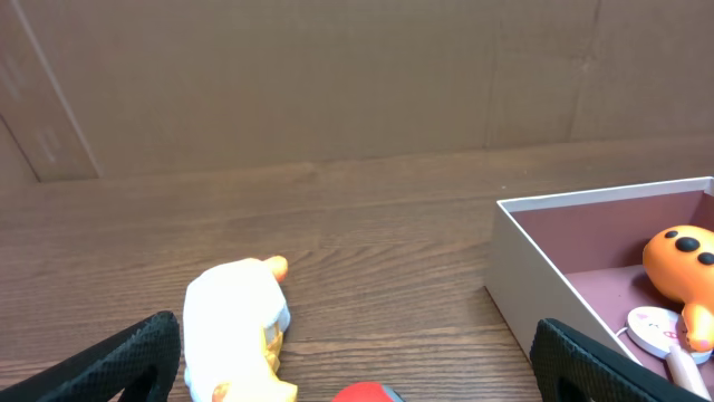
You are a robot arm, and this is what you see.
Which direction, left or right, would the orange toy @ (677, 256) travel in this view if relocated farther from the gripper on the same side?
right
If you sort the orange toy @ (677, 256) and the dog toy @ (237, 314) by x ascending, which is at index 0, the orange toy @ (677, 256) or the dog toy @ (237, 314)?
the dog toy
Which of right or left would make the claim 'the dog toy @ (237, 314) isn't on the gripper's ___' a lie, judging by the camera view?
left
